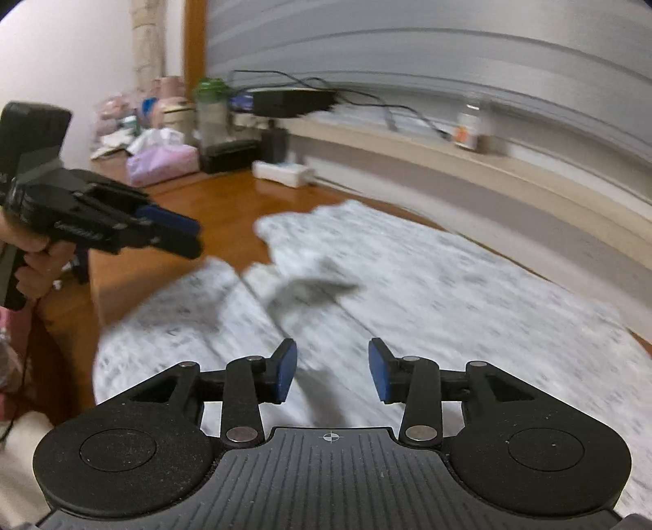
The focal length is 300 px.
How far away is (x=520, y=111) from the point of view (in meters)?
0.301

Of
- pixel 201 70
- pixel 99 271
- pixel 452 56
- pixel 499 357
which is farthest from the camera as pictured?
pixel 201 70

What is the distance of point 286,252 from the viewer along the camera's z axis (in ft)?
0.993

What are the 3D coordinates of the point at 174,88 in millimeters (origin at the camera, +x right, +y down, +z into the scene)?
(-488, -557, 713)

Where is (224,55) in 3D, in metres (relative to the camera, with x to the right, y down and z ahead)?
(-0.368, -0.723, 0.782)

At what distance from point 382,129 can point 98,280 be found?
434mm

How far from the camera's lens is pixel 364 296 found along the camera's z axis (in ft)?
0.832

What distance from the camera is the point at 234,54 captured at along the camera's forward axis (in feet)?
2.413

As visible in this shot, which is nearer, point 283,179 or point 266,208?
point 266,208

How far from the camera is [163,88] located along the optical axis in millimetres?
699

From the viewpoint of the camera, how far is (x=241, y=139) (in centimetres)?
60.3

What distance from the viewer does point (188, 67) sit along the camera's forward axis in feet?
2.897

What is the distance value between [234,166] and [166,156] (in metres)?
0.154

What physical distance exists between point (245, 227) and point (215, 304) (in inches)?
6.22

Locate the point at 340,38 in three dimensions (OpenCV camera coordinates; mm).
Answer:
(10, -444, 458)

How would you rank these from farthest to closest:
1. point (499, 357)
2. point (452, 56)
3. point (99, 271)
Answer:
point (452, 56)
point (99, 271)
point (499, 357)

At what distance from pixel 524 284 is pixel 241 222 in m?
0.353

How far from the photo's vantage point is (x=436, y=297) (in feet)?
0.843

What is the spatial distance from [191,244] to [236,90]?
2.007ft

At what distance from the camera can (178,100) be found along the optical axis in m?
0.699

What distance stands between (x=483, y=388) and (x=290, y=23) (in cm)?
77.1

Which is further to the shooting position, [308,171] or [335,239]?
[308,171]

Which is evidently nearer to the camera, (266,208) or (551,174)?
(551,174)
